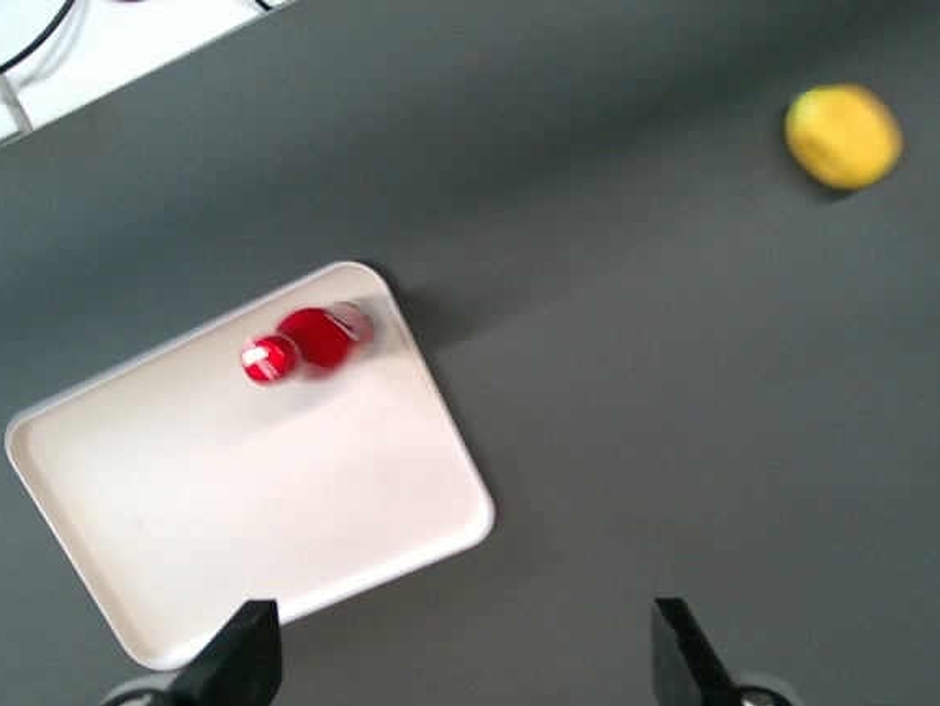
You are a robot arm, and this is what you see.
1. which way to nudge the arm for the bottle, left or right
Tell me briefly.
Left, judging by the image.
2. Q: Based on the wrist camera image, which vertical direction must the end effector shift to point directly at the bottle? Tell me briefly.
Up, in the camera frame.
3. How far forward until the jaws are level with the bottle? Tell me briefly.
31.6 centimeters forward.
